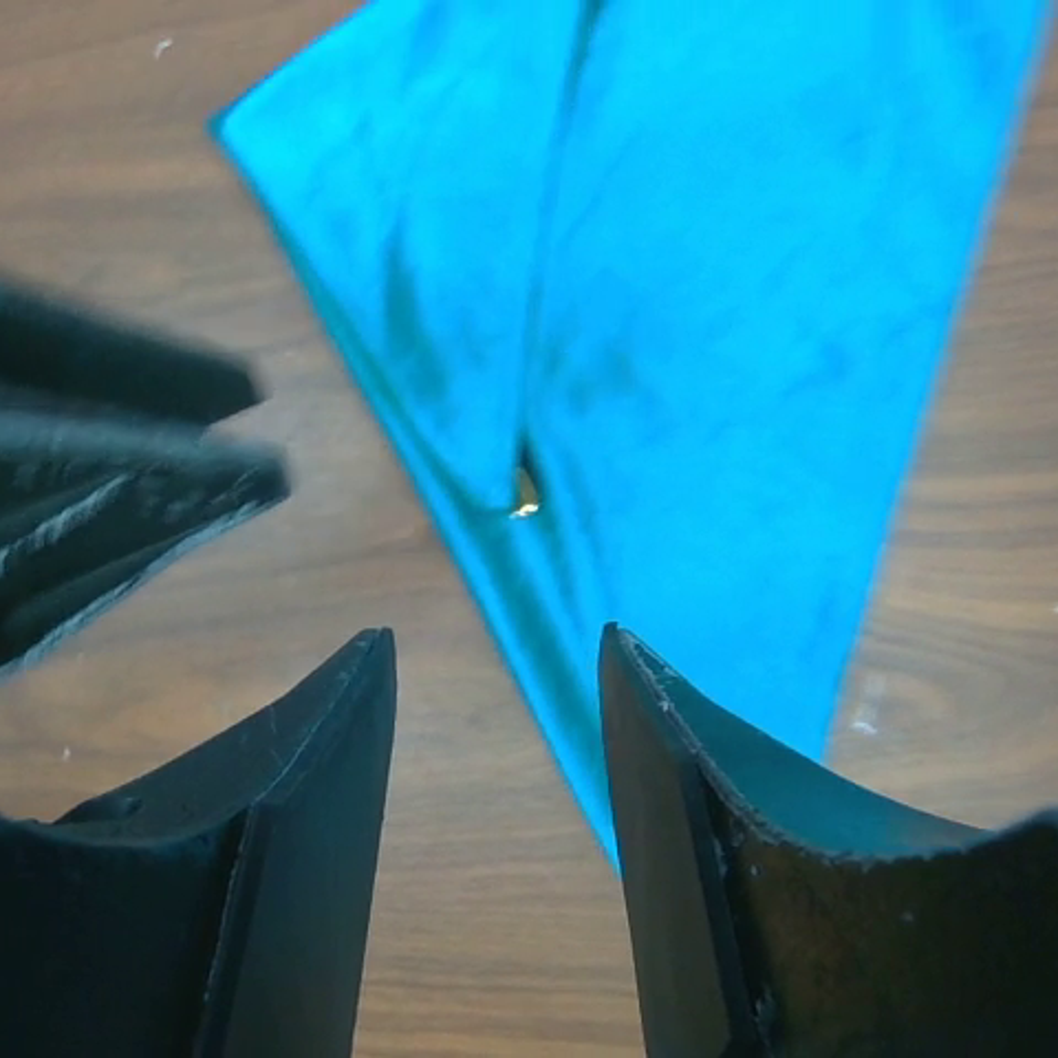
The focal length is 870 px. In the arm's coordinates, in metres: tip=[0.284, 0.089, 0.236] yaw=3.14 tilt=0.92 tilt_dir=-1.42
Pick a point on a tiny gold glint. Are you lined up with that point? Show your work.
Tiny gold glint: at (527, 503)
Spot straight below the gripper: (604, 602)
Offset right in the picture ≈ -0.032 m
Offset up in the picture ≈ 0.042 m
Picture right, in the arm's axes = (cos(yaw), sin(yaw)) = (cos(3.14), sin(3.14)) = (-1.000, 0.002)
Picture up, in the arm's axes = (-sin(yaw), cos(yaw)) = (-0.002, -1.000)
Move = offset right · picture right + offset up · picture up = -0.032 · (-1.000, 0.002) + 0.042 · (-0.002, -1.000) = (0.032, -0.042) m
Target = tip + move = (0.284, 0.089) + (0.032, -0.042) = (0.316, 0.047) m
Length of the move = √(0.032² + (-0.042)²) = 0.053 m
Lined up (within 0.02 m)? 0.053 ≥ 0.02, so no
